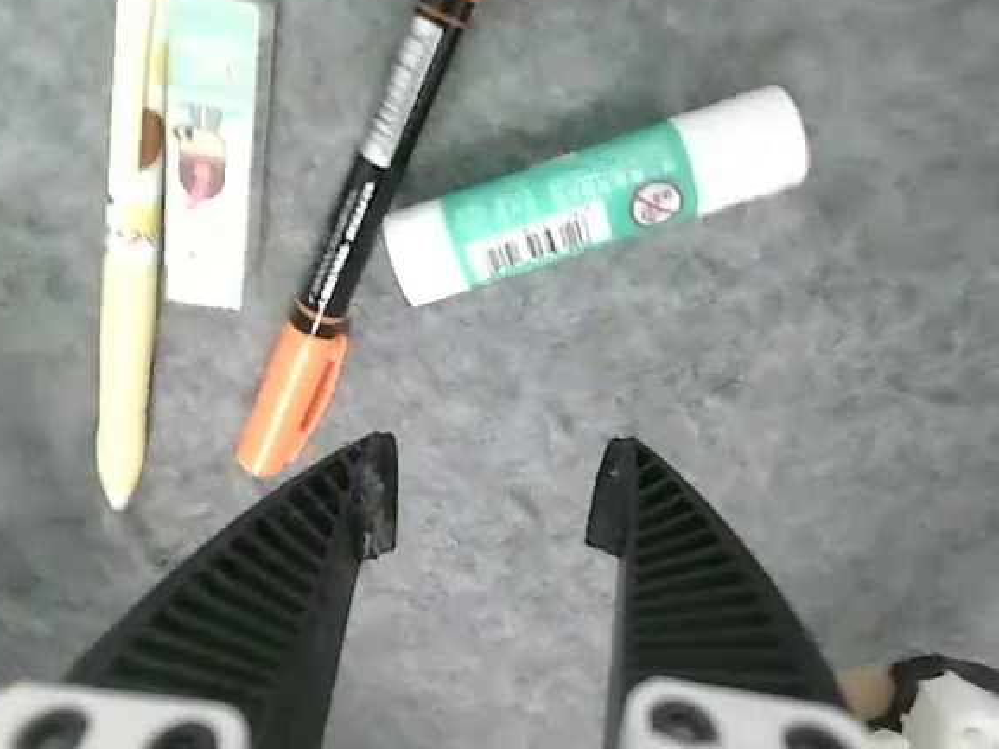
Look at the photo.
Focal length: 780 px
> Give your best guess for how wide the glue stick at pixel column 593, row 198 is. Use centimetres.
Roughly 1.8 cm.
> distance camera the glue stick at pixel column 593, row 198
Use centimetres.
It's roughly 14.8 cm from the lens.
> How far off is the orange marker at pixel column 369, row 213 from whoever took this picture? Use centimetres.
16.1 cm, roughly.
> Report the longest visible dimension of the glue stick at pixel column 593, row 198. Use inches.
It measures roughly 3.2 in.
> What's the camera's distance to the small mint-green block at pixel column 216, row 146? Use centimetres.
Looks like 14.7 cm.
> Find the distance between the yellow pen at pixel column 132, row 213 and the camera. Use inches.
6.3 in, roughly.
